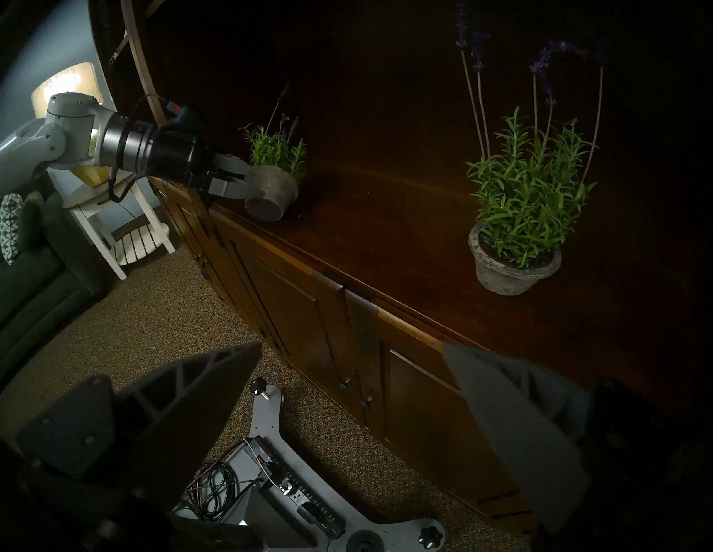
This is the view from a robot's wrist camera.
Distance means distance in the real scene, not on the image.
1. I'm wondering how far point (364, 274) is from point (266, 314).
It's about 50.5 cm.
2. Find the real distance, not the image one, between point (479, 271) and point (422, 166).
Around 27.8 cm.
3. From where this photo was taken, how far away is point (266, 314)?
About 77.7 cm.
